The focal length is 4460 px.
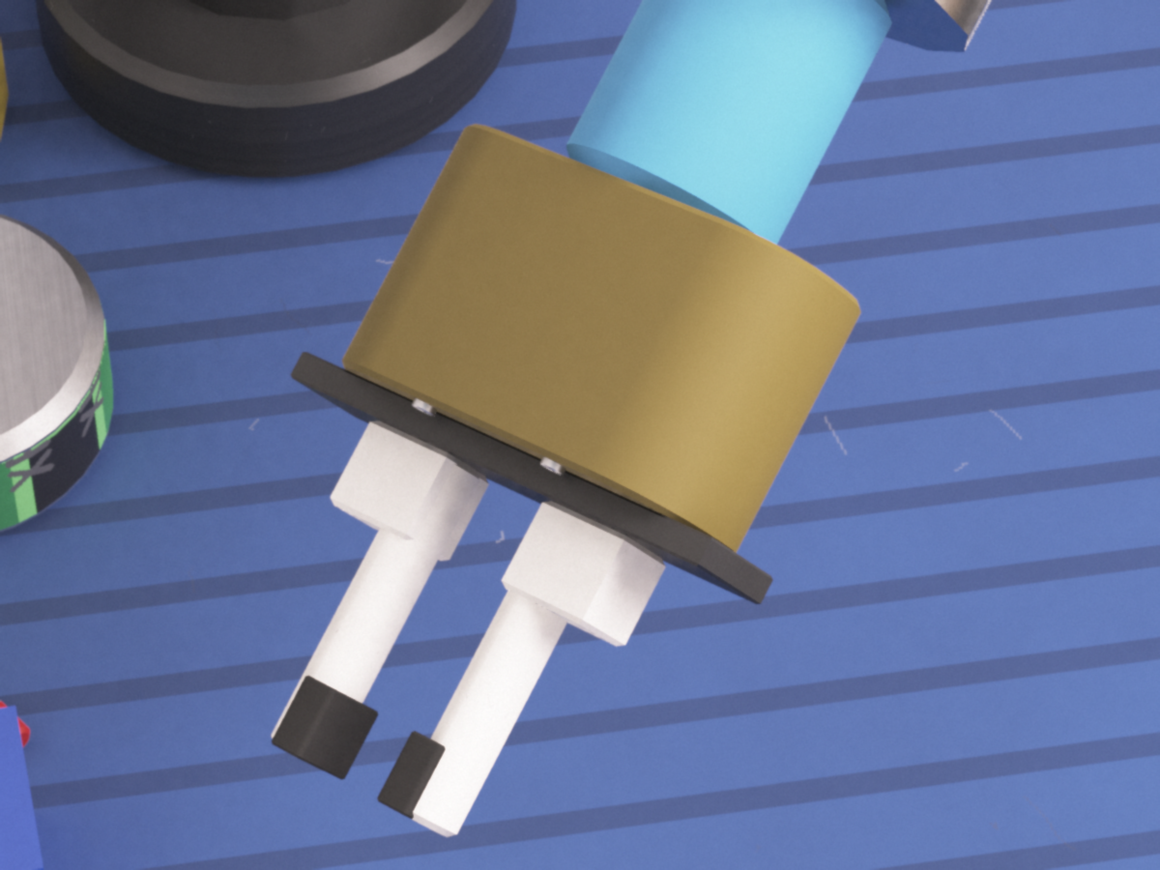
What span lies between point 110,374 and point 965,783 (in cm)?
23.5

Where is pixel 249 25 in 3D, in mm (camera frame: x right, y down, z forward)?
(-85, -105, 1145)

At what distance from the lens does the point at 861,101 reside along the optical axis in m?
1.176

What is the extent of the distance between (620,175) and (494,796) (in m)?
0.246

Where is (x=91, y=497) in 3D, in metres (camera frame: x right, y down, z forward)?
(-0.120, 0.015, 1.095)

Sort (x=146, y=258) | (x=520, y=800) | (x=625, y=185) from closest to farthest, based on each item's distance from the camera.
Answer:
(x=625, y=185) < (x=520, y=800) < (x=146, y=258)

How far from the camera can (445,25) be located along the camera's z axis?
1145 mm

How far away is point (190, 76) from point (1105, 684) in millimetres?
279

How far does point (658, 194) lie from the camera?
832 mm

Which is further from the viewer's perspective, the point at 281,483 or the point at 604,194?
the point at 281,483

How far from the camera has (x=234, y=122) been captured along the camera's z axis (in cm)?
113.8

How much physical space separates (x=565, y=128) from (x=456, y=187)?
0.315 m

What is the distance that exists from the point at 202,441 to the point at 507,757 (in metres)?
0.121

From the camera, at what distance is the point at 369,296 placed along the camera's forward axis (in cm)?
113.5

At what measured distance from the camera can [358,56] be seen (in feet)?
3.734

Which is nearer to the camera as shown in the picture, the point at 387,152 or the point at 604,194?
the point at 604,194

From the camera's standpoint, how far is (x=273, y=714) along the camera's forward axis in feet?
3.465

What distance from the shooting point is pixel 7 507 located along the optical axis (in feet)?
3.536

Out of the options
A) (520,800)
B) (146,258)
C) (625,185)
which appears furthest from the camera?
(146,258)

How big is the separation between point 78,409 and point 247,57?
0.379ft

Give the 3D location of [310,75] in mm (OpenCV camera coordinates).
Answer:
(-69, -91, 1134)

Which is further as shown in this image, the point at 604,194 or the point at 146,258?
the point at 146,258

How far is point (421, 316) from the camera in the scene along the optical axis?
0.850 metres
